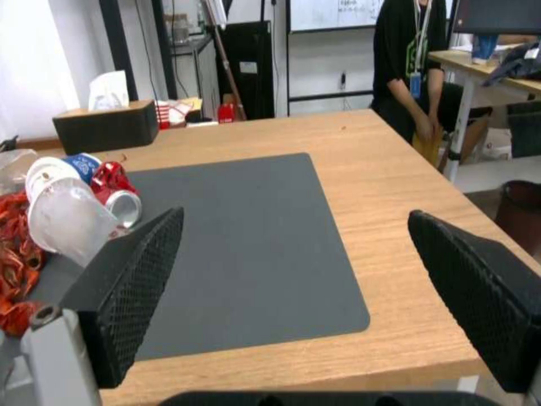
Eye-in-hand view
Between the surface at x=140, y=179 and the surface at x=459, y=252, which is at greater depth?
surface at x=140, y=179

What is the depth value of the surface at x=227, y=223 (cm)? Just the number.
45.6

From where the camera stands, is the surface at x=190, y=273 or the surface at x=256, y=198 closer?
surface at x=190, y=273

distance the surface at x=227, y=223 and the surface at x=459, y=252
Use cm. Just the number.
39.1

camera to the surface at x=156, y=210 distance pls
Use cm. Just the number.
49.7

Measure how far the surface at x=256, y=198 and the surface at x=140, y=179 are from each other. Use cm. Just the number.
27.2

Judge whether the surface at x=403, y=36 lies more than 400 centimeters away from the camera.
No

